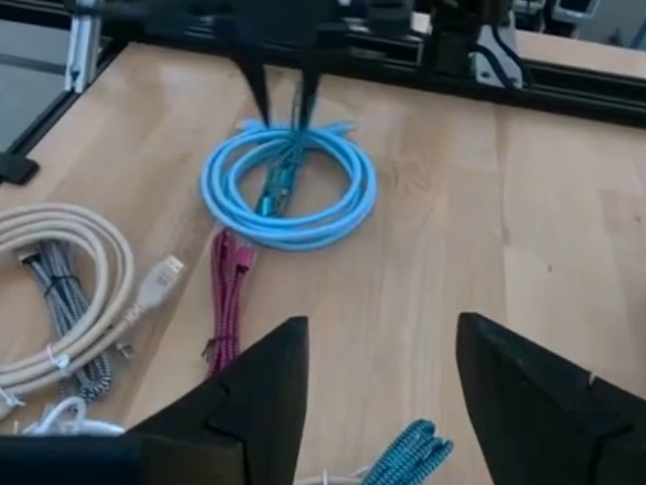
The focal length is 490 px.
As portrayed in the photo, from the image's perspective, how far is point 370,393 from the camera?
313 millimetres

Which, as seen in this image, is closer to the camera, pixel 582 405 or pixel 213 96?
pixel 582 405

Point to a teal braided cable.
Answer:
(395, 462)

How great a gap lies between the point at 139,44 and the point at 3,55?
1.93 meters

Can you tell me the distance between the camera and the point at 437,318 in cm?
35.3

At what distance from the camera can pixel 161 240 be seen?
38.7cm

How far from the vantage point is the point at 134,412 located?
298 mm

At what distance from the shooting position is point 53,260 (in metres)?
0.35

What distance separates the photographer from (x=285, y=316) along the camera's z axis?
1.141 feet

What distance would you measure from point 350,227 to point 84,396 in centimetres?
21.9

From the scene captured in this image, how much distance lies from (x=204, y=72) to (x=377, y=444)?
433 mm

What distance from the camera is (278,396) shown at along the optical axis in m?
0.07

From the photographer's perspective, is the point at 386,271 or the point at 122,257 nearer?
the point at 122,257

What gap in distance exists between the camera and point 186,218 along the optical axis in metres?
0.40

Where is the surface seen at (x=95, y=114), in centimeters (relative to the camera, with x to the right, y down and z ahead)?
(-22.3, -12.5, 48.4)

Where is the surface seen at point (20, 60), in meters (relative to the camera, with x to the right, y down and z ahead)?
(-1.246, -0.752, 2.044)

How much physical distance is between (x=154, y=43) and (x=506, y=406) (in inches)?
23.80

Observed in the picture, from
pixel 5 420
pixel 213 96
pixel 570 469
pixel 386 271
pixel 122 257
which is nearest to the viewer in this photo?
pixel 570 469
